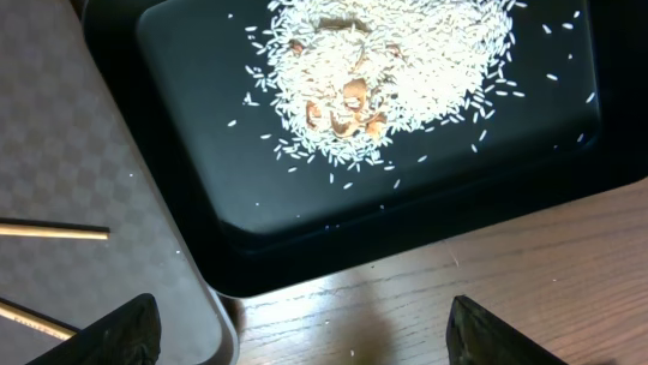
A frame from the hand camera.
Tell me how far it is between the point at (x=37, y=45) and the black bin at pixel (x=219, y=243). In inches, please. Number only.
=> 6.5
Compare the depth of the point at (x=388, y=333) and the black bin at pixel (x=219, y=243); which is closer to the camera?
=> black bin at pixel (x=219, y=243)
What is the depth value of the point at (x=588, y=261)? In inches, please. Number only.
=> 11.3
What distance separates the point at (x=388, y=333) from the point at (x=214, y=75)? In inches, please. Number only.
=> 8.9
